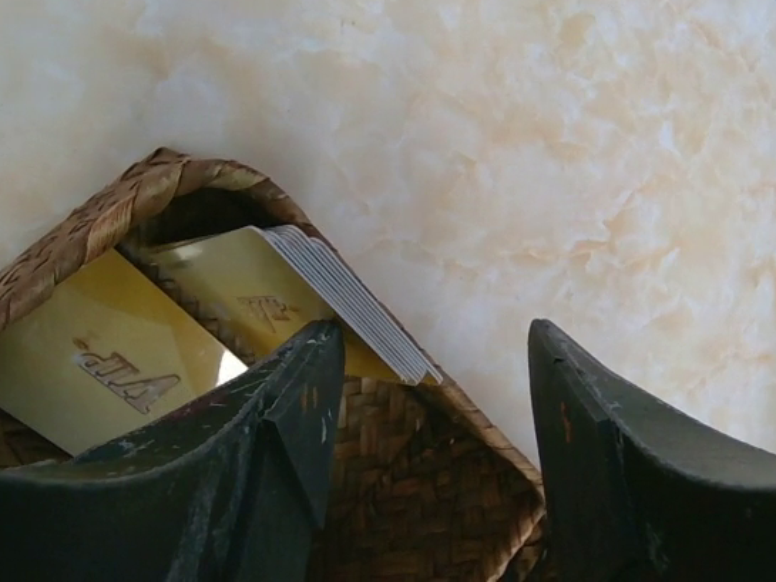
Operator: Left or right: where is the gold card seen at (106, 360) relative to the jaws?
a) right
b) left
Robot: b
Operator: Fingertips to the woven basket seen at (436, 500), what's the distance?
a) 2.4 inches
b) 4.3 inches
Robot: b
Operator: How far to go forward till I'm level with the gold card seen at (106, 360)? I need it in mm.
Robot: 15 millimetres
